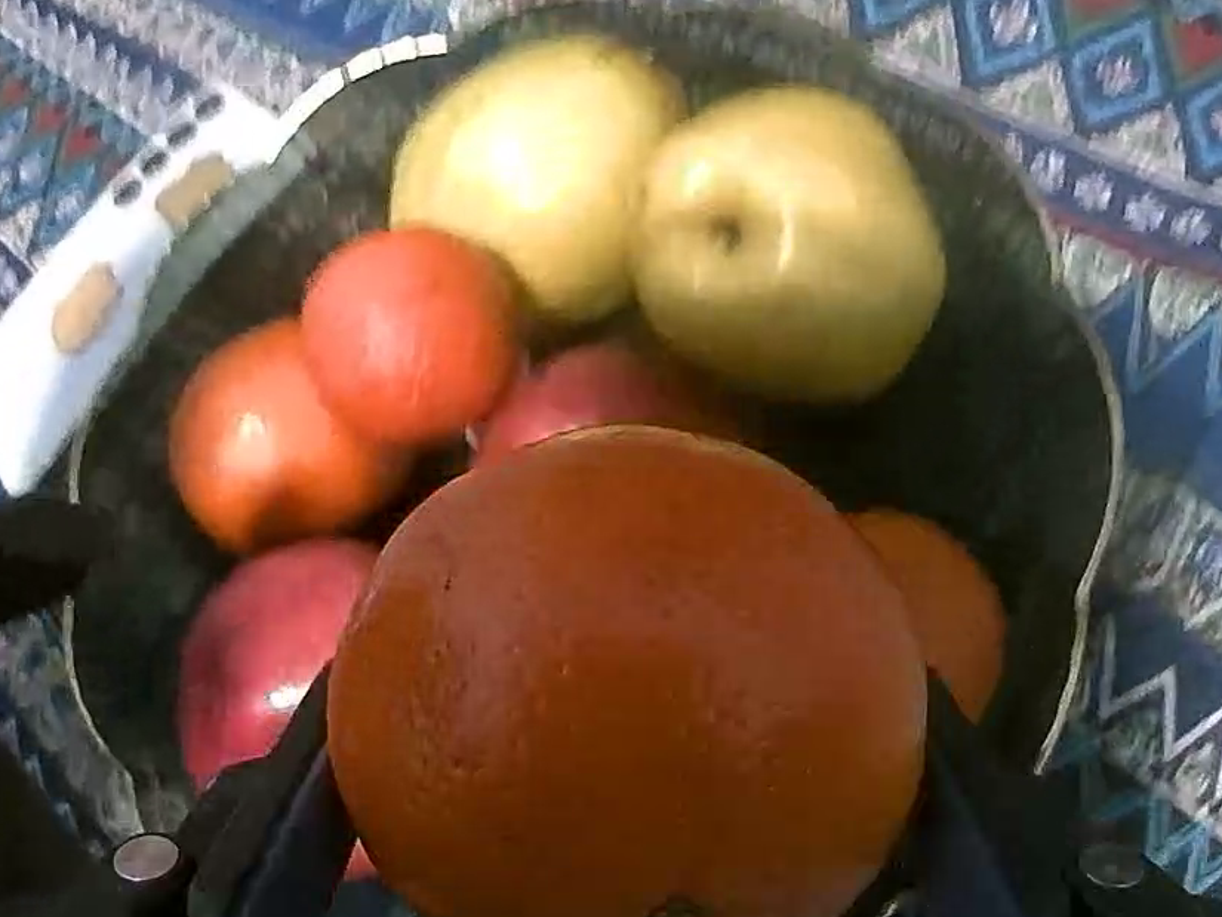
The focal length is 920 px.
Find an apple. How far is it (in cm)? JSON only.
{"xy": [785, 231], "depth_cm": 14.6}
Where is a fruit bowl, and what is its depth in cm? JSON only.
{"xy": [991, 439], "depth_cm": 16.6}
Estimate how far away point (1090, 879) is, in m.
0.07
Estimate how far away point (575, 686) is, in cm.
7.5
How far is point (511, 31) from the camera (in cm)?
21.6
